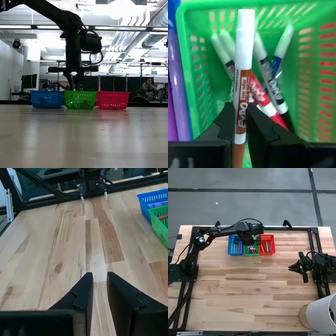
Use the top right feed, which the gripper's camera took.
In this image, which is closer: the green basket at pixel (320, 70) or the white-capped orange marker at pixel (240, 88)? the white-capped orange marker
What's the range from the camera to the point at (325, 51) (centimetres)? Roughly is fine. 13 centimetres
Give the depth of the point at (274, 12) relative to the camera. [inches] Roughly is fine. 4 inches
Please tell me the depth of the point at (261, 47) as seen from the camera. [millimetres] 128 millimetres
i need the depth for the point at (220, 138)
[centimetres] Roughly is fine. 6 centimetres
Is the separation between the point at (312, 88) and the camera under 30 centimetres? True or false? true
